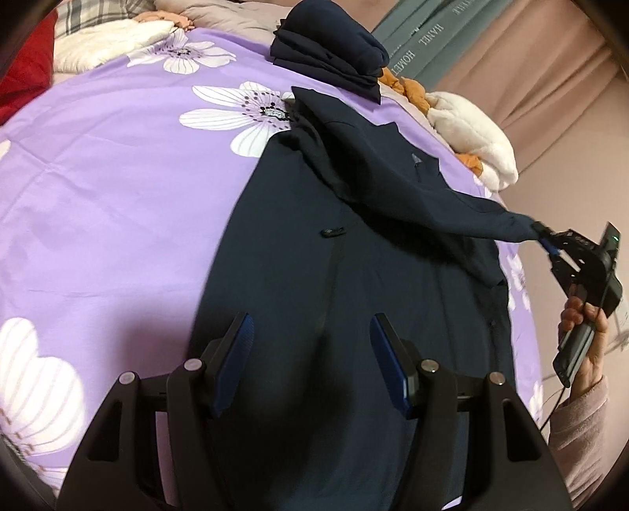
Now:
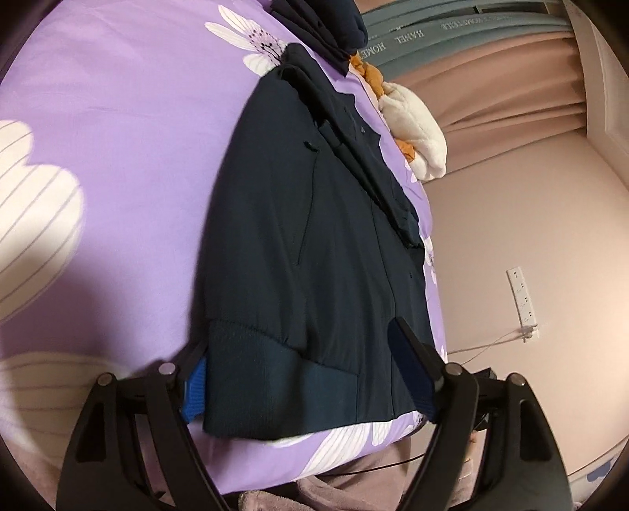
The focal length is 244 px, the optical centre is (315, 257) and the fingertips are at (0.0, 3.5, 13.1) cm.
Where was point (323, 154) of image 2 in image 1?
[351, 234]
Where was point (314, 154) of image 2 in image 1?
[337, 240]
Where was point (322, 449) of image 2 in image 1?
out of view
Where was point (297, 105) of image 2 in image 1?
[309, 178]
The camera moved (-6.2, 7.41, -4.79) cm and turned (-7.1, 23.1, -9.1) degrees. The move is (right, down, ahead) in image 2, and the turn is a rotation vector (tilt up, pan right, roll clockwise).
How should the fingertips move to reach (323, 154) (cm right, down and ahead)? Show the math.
Match in image 1: (351, 234)
Lens distortion: small
With the camera's turn undone = (351, 234) rotated by (7.1, -23.1, 9.1) degrees = (257, 200)
Disparity in x = 257 - 323 = -66 px
Pixels from centre = 257 - 315 = -58 px
Depth = (focal length * move right - pixels from centre * move ahead) / disparity = (244 * (-6.2) - (-58) * (-4.79)) / (-66) = (-1512.8 - 277.82) / (-66) = -1790.62 / (-66) = 27.1 cm
Right of the camera ~ 0.9 cm
Down from the camera ~ -12.2 cm
From the fingertips = (right, down, depth) - fingertips = (0.9, -12.2, 27.1) - (0.0, 3.5, 13.1) = (0.9, -15.7, 14.0) cm
Is that point where the fingertips would close? no
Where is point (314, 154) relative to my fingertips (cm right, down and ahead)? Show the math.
Match in image 1: (337, 240)
Lens distortion: small
With the camera's turn undone = (337, 240) rotated by (7.1, -23.1, 9.1) degrees = (241, 203)
Disparity in x = 241 - 314 = -73 px
Pixels from centre = 241 - 315 = -74 px
Depth = (focal length * move right - pixels from centre * move ahead) / disparity = (244 * (-6.2) - (-74) * (-4.79)) / (-73) = (-1512.8 - 354.46) / (-73) = -1867.26 / (-73) = 25.6 cm
Right of the camera ~ -0.1 cm
Down from the camera ~ -11.5 cm
From the fingertips = (right, down, depth) - fingertips = (-0.1, -11.5, 25.6) - (0.0, 3.5, 13.1) = (-0.1, -15.0, 12.5) cm
Is that point where the fingertips would close? no
